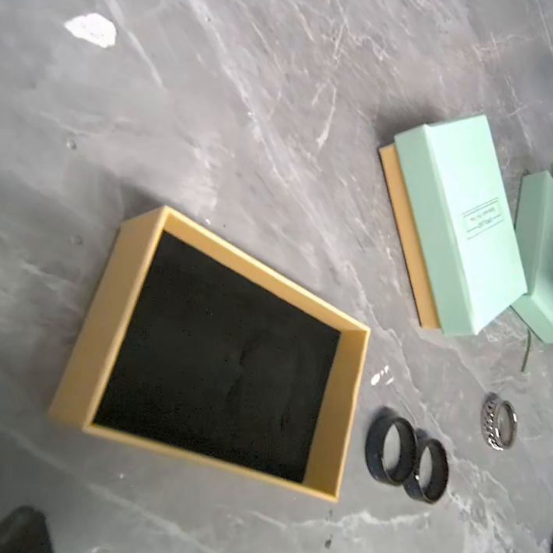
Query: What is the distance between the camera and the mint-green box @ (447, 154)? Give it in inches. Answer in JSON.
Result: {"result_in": 8.0}
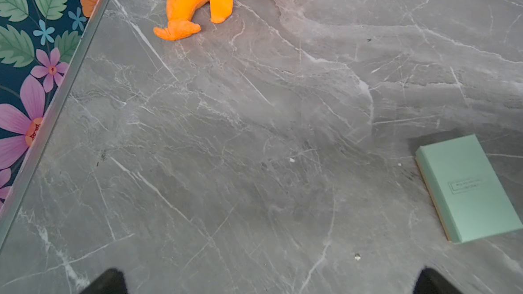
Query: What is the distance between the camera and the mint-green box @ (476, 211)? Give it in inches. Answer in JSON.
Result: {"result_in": 10.0}
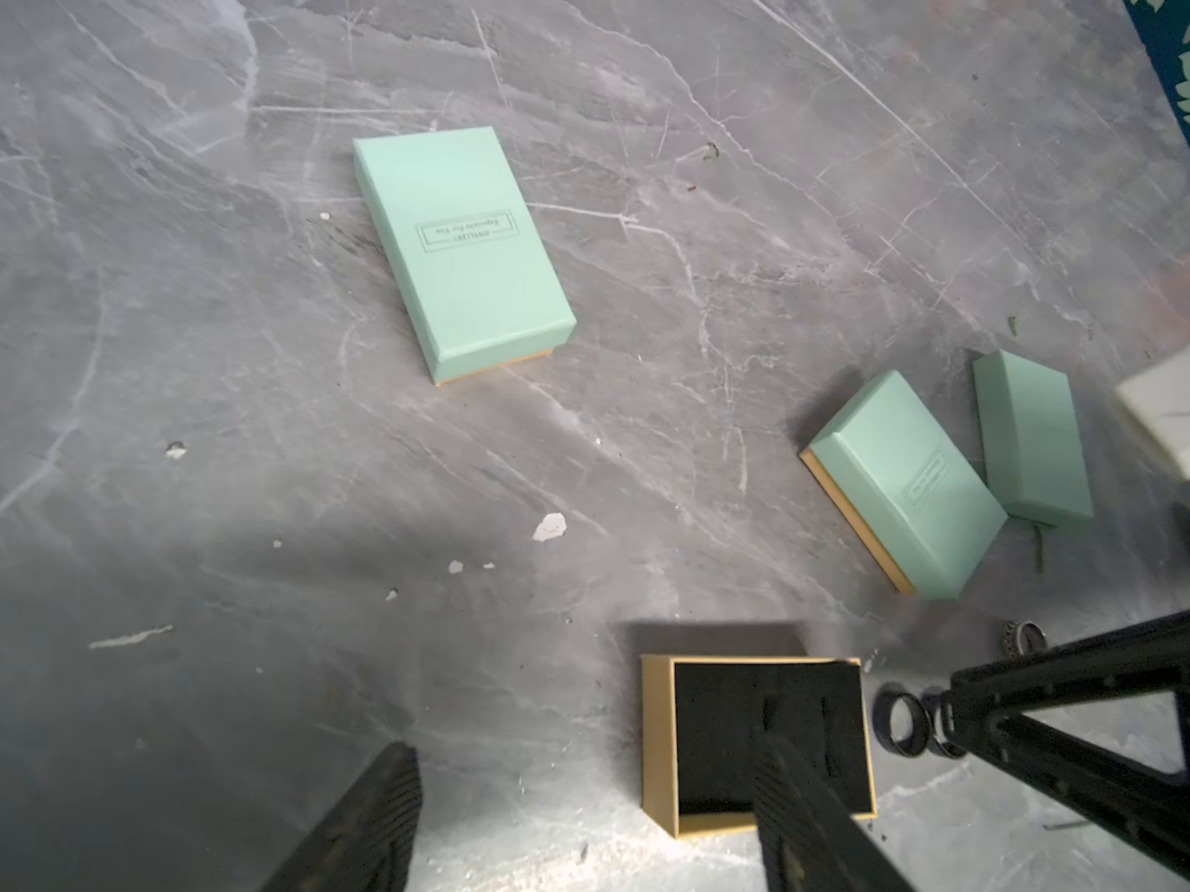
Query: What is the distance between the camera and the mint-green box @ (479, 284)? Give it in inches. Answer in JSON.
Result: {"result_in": 6.9}
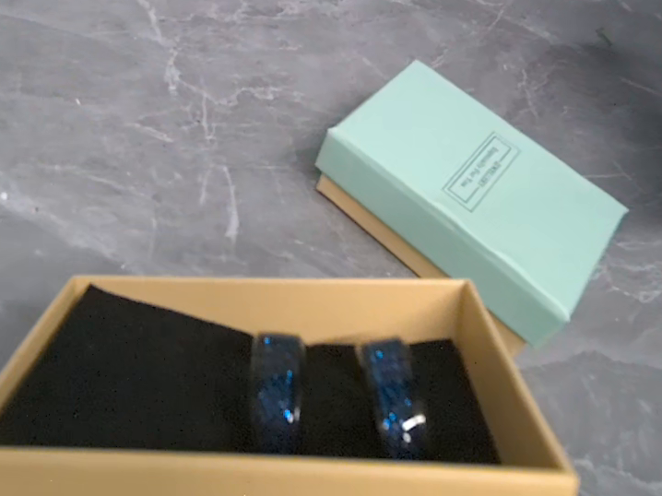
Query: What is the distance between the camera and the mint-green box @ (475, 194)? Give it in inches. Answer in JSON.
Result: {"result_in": 7.0}
